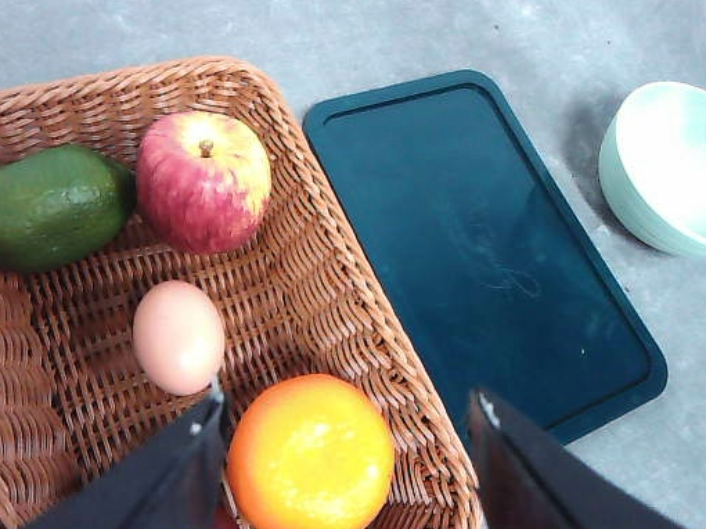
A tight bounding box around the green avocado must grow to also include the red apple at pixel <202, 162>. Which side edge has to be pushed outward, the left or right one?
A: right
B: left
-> A
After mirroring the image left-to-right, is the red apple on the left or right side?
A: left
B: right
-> B
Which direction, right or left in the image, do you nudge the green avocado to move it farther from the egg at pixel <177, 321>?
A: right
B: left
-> B
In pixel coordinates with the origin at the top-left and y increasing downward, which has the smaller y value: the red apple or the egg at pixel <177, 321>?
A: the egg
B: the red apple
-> B
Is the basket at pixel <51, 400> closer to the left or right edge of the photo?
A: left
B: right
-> A
